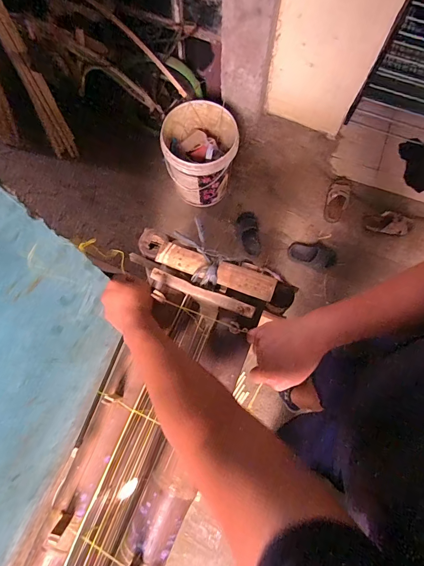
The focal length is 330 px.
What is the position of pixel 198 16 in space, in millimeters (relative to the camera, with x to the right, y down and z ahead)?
(-52, -1014, 1246)

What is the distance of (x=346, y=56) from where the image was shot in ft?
4.450

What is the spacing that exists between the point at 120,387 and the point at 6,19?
1504mm

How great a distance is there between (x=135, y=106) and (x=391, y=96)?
1283mm

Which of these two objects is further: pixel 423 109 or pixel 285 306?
pixel 423 109

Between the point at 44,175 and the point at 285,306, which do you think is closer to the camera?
the point at 285,306

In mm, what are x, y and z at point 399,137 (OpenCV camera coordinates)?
(1014, -784, 1771)

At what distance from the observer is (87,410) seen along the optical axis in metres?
1.266

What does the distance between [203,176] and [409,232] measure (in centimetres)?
101.4

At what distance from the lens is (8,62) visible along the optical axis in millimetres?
1387

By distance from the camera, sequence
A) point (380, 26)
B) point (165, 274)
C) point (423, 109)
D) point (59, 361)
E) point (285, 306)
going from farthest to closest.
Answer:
point (423, 109)
point (380, 26)
point (59, 361)
point (285, 306)
point (165, 274)

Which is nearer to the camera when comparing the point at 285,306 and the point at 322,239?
the point at 285,306

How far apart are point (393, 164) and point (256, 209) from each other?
2.580 ft

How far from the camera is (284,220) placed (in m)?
1.599

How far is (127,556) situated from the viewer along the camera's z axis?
0.495m

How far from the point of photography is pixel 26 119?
61.31 inches

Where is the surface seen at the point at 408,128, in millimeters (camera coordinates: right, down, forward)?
(1048, -824, 1750)

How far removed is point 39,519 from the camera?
4.361ft

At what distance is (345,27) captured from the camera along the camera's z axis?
126.8cm

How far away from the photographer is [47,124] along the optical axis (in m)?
1.571

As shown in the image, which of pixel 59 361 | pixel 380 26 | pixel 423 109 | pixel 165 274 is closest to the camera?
pixel 165 274

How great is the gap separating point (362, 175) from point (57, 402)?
168.6 centimetres

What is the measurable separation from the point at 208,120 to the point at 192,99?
10.2 cm
